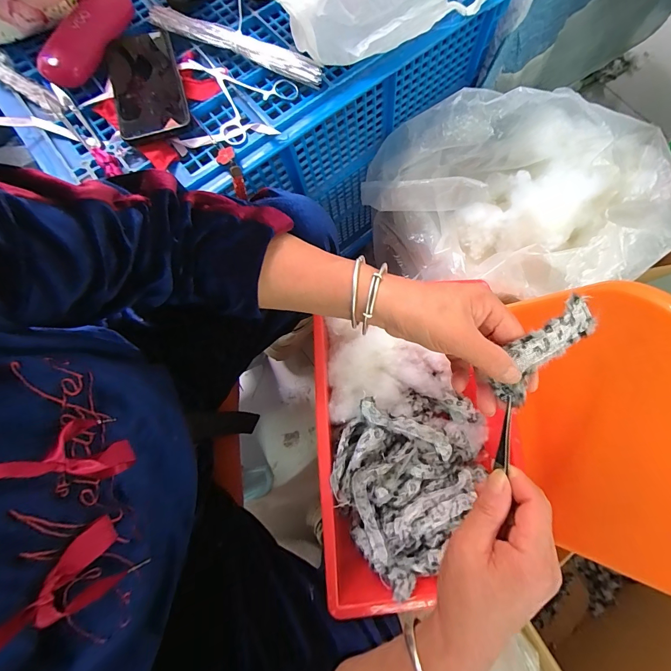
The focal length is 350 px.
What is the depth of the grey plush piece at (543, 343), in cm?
28.8
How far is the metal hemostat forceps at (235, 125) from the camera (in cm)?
44.1
